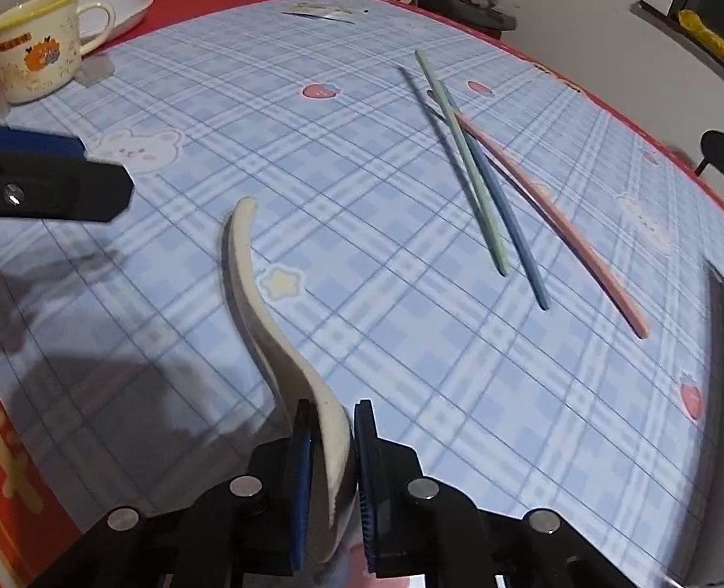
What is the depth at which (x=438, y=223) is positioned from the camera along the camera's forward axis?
0.20 metres

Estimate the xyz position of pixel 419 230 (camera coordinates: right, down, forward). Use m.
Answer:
(0.029, -0.032, 0.199)

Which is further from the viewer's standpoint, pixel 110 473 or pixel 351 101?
pixel 351 101

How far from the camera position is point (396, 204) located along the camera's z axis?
8.14 inches

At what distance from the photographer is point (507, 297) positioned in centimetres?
18.5

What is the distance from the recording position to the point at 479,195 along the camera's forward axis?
0.22 metres

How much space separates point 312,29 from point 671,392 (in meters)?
0.44

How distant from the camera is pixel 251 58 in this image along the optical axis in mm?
291

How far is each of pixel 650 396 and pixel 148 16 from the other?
1.996 feet

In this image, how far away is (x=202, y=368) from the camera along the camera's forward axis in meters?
0.14

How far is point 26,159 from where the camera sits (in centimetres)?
7.2

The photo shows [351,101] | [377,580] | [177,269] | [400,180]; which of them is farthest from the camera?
[351,101]

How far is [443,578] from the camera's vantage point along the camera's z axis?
0.05 metres

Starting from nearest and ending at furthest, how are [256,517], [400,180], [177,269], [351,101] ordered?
[256,517] < [177,269] < [400,180] < [351,101]

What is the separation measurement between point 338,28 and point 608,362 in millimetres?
404

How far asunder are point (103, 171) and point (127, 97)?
209 mm

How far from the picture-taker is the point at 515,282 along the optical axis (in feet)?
0.63

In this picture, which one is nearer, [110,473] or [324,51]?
[110,473]

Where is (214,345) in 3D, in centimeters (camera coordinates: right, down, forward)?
(-5.6, 1.9, 14.4)

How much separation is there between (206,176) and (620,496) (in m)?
0.26

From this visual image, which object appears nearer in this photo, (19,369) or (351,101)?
(19,369)

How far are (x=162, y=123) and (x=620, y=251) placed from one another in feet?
1.03

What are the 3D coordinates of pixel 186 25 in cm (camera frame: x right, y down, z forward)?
(-18.7, -30.2, 33.8)
